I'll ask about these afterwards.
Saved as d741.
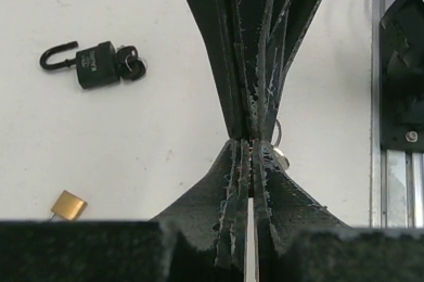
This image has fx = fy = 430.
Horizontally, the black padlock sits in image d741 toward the left.
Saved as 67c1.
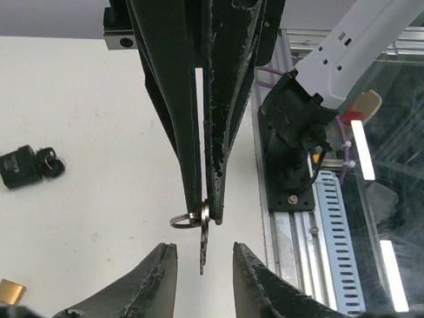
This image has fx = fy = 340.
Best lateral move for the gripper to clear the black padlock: right.
